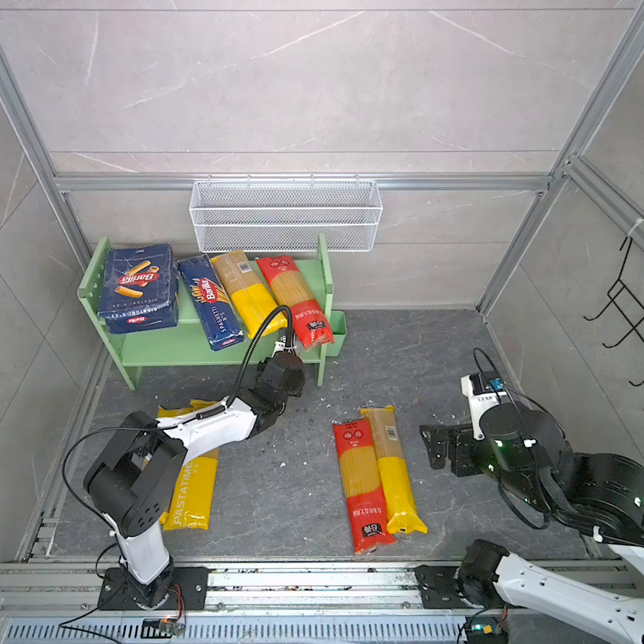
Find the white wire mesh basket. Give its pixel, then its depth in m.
(221, 222), 0.952 m
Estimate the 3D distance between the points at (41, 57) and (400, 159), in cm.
76.2
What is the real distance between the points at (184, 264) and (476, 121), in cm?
71.3
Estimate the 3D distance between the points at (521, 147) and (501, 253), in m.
0.300
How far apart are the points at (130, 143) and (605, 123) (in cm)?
101.9
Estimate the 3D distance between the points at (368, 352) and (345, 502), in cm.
43.1
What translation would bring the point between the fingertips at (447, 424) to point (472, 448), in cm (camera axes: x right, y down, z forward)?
-1.0, 1.1, -10.3
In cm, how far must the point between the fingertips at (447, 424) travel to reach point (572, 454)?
21.4
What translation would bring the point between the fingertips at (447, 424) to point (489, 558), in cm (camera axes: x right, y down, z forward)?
7.4, 22.7, 1.0
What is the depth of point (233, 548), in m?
0.799
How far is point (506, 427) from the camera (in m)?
0.435
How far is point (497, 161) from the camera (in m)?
0.915
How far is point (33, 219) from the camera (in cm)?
88.2
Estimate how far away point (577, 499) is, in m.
0.404
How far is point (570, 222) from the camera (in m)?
0.966
